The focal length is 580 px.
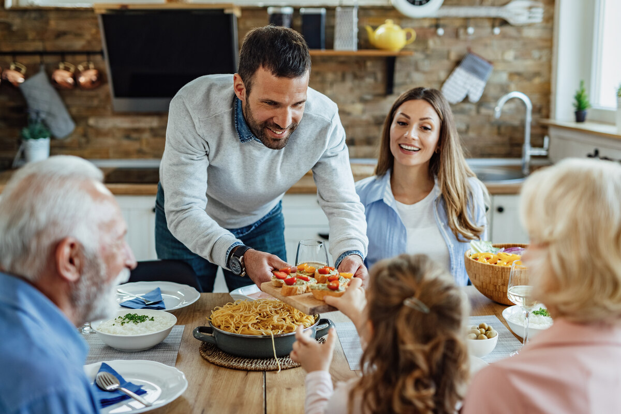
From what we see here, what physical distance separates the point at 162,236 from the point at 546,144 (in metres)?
2.81

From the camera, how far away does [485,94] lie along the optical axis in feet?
13.3

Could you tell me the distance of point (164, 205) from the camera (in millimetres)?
2391

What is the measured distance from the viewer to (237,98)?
2215mm

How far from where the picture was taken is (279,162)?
232 centimetres

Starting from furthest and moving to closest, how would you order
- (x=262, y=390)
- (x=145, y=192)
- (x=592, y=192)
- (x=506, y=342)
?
(x=145, y=192) > (x=506, y=342) > (x=262, y=390) > (x=592, y=192)

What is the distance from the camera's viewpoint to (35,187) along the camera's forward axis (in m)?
1.00

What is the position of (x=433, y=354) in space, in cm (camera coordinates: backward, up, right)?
(-99, -25, 21)

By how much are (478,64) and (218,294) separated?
2.71 m

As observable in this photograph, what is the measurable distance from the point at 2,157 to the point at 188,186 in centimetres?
261

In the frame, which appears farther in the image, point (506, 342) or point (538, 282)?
point (506, 342)

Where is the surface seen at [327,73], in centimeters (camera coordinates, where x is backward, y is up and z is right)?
(-401, 92, 12)

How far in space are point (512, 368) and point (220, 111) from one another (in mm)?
1538

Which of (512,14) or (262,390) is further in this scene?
(512,14)

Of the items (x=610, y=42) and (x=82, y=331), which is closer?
(x=82, y=331)

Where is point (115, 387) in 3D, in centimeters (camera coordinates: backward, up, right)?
(-136, -42, -45)

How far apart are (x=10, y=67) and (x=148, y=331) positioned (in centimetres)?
307

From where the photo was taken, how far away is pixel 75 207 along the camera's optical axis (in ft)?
3.32

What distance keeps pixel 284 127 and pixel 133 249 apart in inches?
75.3

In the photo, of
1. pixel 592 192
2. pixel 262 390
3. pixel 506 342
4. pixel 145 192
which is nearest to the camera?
pixel 592 192

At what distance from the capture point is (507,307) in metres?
1.97

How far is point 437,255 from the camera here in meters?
2.51

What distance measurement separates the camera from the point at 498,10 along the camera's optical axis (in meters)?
3.88
